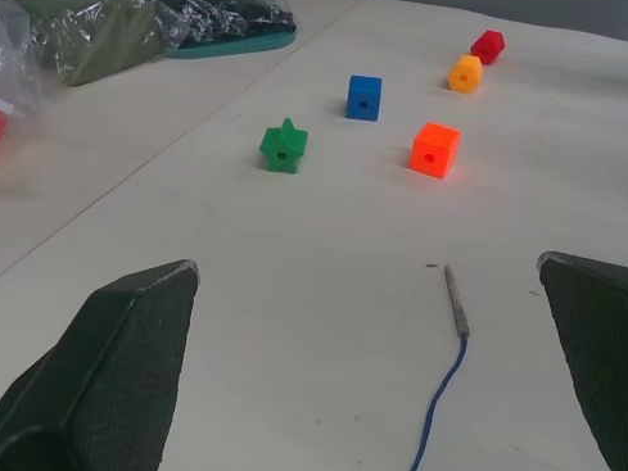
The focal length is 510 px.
**How much more depth does pixel x=239, y=69 have than pixel x=121, y=288? In centimetres, please. Answer in JSON.**
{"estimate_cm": 46.9}

**what depth is pixel x=474, y=388 at
In centimetres, please. Answer in JSON.**
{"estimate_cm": 25.1}

**Tell me which of pixel x=59, y=9 and pixel x=240, y=254 is more distant from the lens. Answer in JSON.**
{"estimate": "pixel x=59, y=9"}

**Camera distance of pixel x=126, y=230? In centimetres, please. Answer in JSON.**
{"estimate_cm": 34.1}

